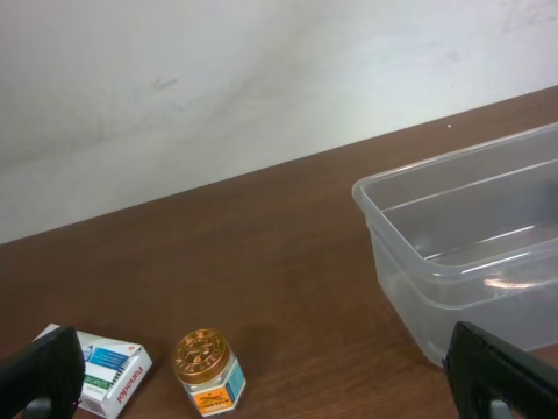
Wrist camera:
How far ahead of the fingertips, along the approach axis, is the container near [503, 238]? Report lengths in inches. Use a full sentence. The fingertips would draw level with the container near [503, 238] after a forward move of 9.3 in.
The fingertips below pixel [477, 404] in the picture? No.
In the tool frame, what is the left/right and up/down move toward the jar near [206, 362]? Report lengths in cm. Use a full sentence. In the gripper's own frame, pointing the fingers straight at the jar near [206, 362] calls for a shift of 4.2 cm left and 13.1 cm down.
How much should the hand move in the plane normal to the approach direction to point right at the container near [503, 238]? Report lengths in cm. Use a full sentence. The sideways and vertical offset from the gripper's axis to the container near [503, 238] is 22.2 cm right and 10.7 cm down.
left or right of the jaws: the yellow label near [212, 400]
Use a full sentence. Horizontally, the yellow label near [212, 400] is offset from the gripper to the left.
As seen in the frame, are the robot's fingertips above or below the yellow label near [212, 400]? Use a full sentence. The robot's fingertips appear above the yellow label near [212, 400] in the frame.
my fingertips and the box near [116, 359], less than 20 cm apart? No
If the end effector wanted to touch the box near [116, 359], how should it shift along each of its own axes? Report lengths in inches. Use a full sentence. The TCP reaches the box near [116, 359] after a tool-frame translation of 4.8 in left, 6.6 in down and 5.8 in forward.
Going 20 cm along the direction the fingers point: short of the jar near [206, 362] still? No
